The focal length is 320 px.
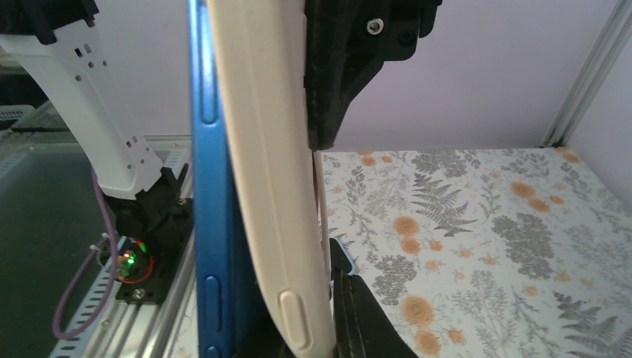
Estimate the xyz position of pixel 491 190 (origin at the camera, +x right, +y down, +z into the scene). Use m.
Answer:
(0.319, 0.016, 0.583)

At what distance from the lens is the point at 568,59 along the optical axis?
597mm

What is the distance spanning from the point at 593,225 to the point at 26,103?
1.49 meters

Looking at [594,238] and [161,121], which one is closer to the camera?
[594,238]

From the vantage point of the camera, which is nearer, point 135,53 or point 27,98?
point 135,53

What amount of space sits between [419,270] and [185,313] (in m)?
0.34

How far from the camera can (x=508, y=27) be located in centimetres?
56.5

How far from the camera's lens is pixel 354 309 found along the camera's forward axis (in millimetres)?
72

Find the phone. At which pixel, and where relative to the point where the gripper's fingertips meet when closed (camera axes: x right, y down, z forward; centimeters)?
(212, 186), offset (-2.1, -3.3, -3.7)

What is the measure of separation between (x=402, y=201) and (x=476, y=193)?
0.14 meters

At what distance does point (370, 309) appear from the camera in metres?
0.07

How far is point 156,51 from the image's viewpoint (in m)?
0.62

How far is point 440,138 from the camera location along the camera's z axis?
2.389 feet

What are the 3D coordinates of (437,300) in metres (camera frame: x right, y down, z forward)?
(0.164, 0.163, 0.435)

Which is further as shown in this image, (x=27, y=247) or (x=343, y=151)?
(x=343, y=151)

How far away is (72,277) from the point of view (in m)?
0.48

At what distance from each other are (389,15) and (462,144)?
683 millimetres

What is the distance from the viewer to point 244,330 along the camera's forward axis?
0.07 metres
